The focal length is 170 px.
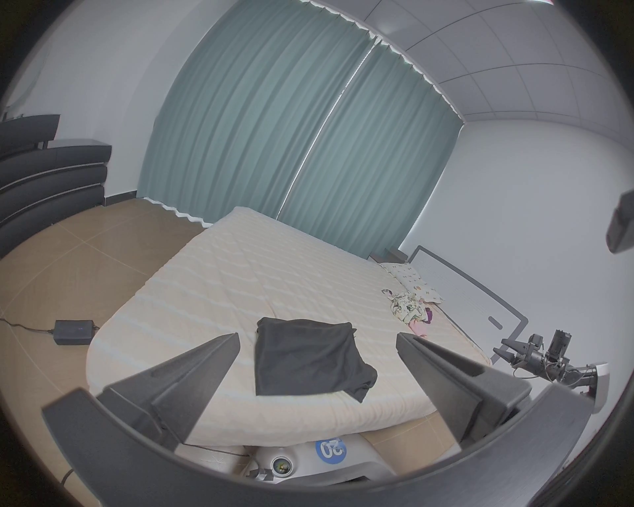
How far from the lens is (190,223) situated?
5.093 ft

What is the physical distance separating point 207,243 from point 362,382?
72.3 centimetres

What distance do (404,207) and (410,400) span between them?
2181 mm

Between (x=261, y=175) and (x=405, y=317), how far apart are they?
1737 millimetres

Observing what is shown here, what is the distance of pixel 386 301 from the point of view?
3.365ft

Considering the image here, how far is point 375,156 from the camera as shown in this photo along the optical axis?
1.719 metres

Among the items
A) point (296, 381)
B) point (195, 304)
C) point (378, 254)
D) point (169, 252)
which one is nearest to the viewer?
point (296, 381)

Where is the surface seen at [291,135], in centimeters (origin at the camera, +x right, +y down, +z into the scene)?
(-24.0, -116.8, 148.4)

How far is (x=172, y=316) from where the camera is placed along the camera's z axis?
0.981 ft

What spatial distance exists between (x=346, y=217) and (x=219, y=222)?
4.788 feet

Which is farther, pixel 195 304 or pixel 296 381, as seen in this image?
pixel 195 304

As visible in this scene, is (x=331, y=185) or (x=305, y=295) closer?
(x=305, y=295)

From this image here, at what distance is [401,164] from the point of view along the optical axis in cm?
180.7

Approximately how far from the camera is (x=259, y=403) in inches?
9.75

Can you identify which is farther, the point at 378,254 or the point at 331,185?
the point at 378,254

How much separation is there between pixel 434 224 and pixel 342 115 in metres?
1.664

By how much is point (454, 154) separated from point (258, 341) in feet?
9.718

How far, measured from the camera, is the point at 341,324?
568 millimetres

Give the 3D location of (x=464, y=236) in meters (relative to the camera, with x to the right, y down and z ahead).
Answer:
(1.584, -0.179, 1.466)

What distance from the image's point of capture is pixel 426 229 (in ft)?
6.474

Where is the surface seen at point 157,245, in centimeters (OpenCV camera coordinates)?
(-118.9, -6.4, 100.4)

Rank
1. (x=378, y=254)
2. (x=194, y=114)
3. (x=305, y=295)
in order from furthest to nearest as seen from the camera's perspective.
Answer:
(x=378, y=254) → (x=194, y=114) → (x=305, y=295)

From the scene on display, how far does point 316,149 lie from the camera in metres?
1.586
